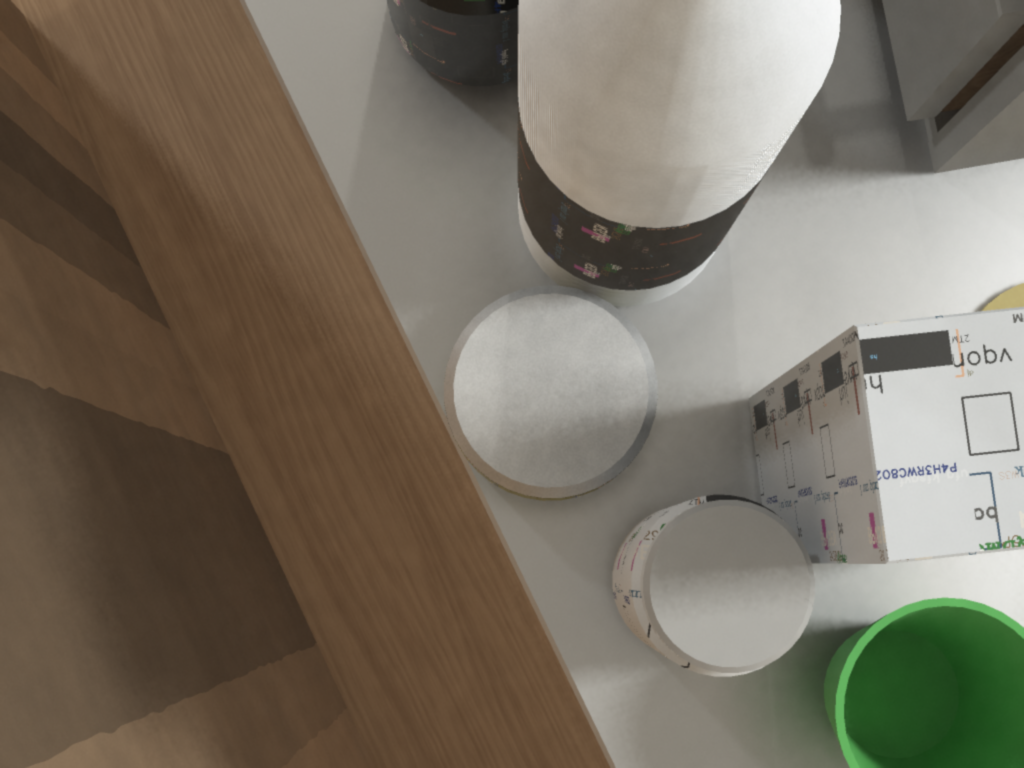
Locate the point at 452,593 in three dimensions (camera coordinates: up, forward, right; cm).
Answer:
(-19.1, 141.0, -5.4)

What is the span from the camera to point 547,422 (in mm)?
608

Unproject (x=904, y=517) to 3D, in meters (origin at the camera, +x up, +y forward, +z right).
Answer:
(-0.038, 0.435, 0.111)

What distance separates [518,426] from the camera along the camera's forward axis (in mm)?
607

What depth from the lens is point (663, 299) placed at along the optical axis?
648mm

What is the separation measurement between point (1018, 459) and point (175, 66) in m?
1.174

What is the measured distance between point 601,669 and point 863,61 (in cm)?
28.0

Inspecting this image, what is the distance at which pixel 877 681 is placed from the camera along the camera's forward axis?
626 millimetres

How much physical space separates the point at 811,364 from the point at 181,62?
1.087m

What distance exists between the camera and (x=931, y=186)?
65.4 centimetres

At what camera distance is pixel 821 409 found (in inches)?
19.66

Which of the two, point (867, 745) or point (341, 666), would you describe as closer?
point (867, 745)

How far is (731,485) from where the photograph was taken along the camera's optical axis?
640 mm

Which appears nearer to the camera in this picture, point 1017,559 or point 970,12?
point 970,12

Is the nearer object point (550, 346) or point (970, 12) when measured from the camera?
point (970, 12)

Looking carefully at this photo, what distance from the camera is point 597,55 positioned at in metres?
0.397

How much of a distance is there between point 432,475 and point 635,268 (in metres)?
0.877

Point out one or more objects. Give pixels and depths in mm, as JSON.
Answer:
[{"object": "jar", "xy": [715, 584], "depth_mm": 503}, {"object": "box", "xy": [900, 440], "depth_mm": 438}]
